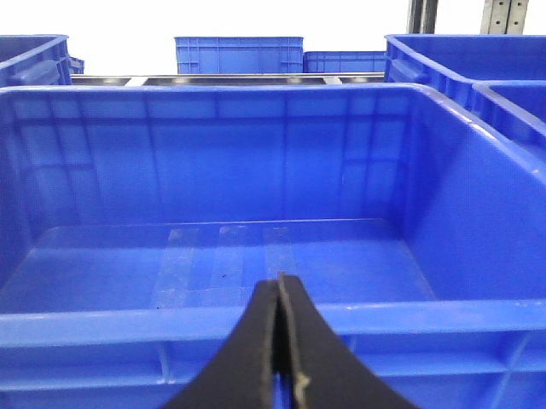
Can you see whether pixel (5, 51) or pixel (410, 210) is farther from the camera?

Of pixel (5, 51) and pixel (410, 210), the more distant from the viewpoint is pixel (5, 51).

Which is farther away in this picture, the box at (213, 179) or pixel (71, 345)?

When the box at (213, 179) and pixel (71, 345) are compared by camera distance, the farther is the box at (213, 179).

Calculate the distance from pixel (410, 210) to the box at (213, 179). Measure in cm.

The estimated distance from the box at (213, 179) to pixel (410, 210) is 19.9 cm.

what is distance between pixel (178, 183) and pixel (71, 345)
Measure in cm.

The direct distance between pixel (178, 183) and pixel (71, 345) works out to 29.6 cm.

If you measured from the camera, would pixel (493, 387) or pixel (129, 148) be closer?

In the comparison between pixel (493, 387) and pixel (129, 148), the closer to the camera is pixel (493, 387).

dist pixel (5, 51) to pixel (41, 117)? Measure in cm.

In the real scene, pixel (5, 51) and pixel (41, 117) are separated by 32.9 cm, point to point.

